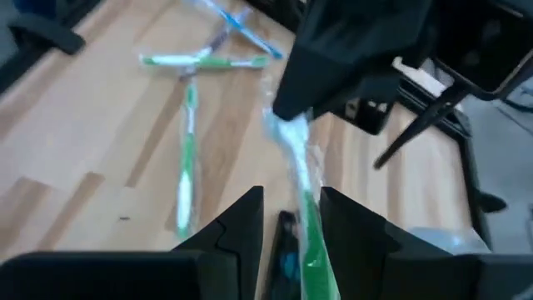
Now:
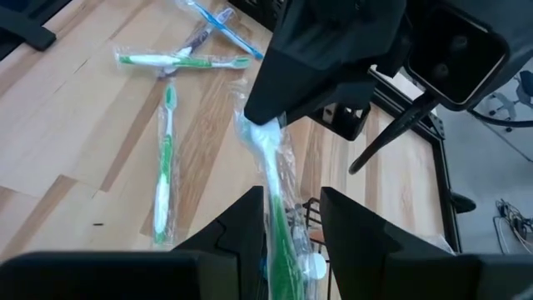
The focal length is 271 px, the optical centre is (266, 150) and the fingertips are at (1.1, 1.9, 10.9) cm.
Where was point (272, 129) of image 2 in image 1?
[299, 125]
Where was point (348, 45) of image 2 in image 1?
[374, 38]
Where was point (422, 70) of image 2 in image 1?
[450, 59]
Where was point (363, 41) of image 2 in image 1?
[389, 33]
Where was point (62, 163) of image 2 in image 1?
[90, 160]
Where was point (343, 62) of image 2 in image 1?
[368, 56]
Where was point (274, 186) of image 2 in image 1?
[304, 181]
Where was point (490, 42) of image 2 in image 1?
[525, 25]
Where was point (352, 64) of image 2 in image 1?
[377, 58]
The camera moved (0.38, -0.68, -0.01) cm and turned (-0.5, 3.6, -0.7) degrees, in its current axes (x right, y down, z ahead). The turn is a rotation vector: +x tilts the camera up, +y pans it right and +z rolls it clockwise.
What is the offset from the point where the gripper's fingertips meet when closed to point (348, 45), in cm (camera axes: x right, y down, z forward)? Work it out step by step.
In image 1: (374, 38)
Lens distortion: small
Without the rotation = (374, 38) rotated by (0.5, -3.6, 0.7) degrees = (356, 39)
Disparity in x = 356 - 348 = 8 px, too small to triangulate
Depth ≈ 12.4 cm
Right of the camera = (x - centre x) * depth / focal length = (348 - 266) * 12.4 / 271 = 3.8 cm
Down from the camera = (y - centre y) * depth / focal length = (45 - 150) * 12.4 / 271 = -4.8 cm
Offset = (right, down, depth) - fingertips = (3.8, -4.8, 12.4) - (1.1, 1.9, 10.9) = (2.7, -6.7, 1.5) cm
Would the fingertips close on that exact spot? no
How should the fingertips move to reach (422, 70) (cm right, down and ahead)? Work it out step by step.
In image 1: (450, 59)
Lens distortion: small
Without the rotation = (450, 59) rotated by (0.5, -3.6, 0.7) degrees = (428, 62)
Disparity in y = 62 - 70 = -8 px, too small to triangulate
Depth ≈ 15.9 cm
Right of the camera ≈ 9.3 cm
Down from the camera ≈ -4.8 cm
Offset = (right, down, depth) - fingertips = (9.3, -4.8, 15.9) - (1.1, 1.9, 10.9) = (8.2, -6.7, 5.0) cm
Would the fingertips close on that exact spot? no
